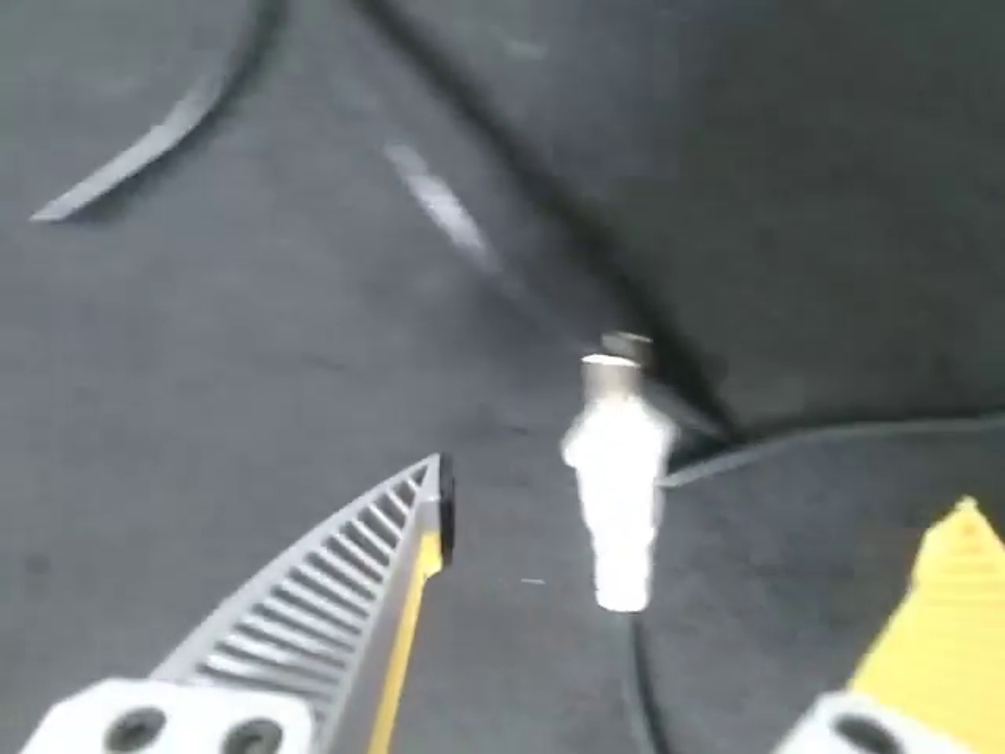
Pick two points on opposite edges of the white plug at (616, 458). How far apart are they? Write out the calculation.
Real span: about 4.9 cm
Edge pixels: (595, 582), (633, 359)
Span in the image = sqrt((633 - 595)^2 + (582 - 359)^2) = 226 px
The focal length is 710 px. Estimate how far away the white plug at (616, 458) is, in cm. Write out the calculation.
Distance = focal length * real span / span in the image = 710 * 4.9 / 226 = 15.4 cm
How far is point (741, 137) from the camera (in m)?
0.129
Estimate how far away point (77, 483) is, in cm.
17.9
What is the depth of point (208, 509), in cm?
17.1
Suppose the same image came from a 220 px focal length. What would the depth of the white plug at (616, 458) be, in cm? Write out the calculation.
Distance = focal length * real span / span in the image = 220 * 4.9 / 226 = 4.8 cm
